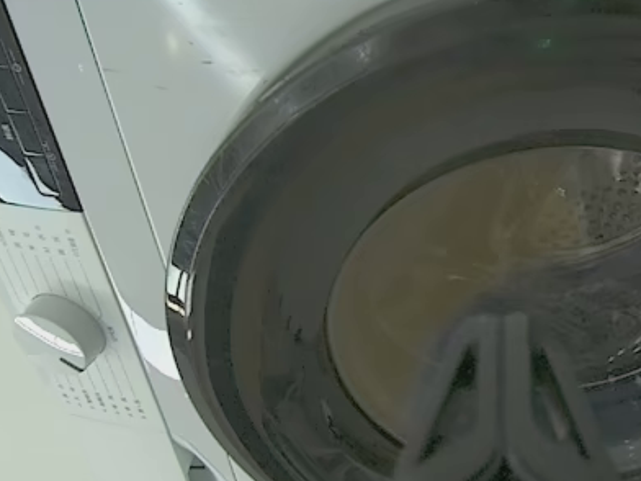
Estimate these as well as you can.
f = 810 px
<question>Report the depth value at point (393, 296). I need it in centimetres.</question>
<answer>About 52 centimetres</answer>
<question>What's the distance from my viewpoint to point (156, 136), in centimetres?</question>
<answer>About 47 centimetres</answer>
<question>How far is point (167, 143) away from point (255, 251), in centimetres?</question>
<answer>About 8 centimetres</answer>
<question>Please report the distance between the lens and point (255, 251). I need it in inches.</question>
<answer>About 18 inches</answer>
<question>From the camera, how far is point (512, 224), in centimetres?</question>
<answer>About 50 centimetres</answer>
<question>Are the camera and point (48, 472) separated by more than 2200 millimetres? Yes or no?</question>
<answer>No</answer>
